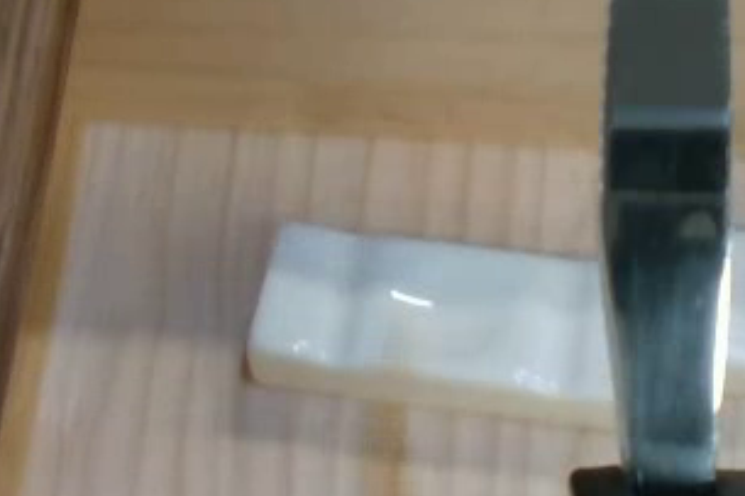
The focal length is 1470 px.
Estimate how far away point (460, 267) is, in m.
0.399
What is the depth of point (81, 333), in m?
0.412
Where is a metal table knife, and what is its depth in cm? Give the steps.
Location: (665, 74)
Endpoints: (606, 98), (729, 98)
Size in pixels = 729 − 606 = 123 px
True size ≈ 1.2 cm
Depth = focal length × true size / size in pixels = 1470 × 1.2 / 123 = 14.3 cm
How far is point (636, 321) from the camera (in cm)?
16.1
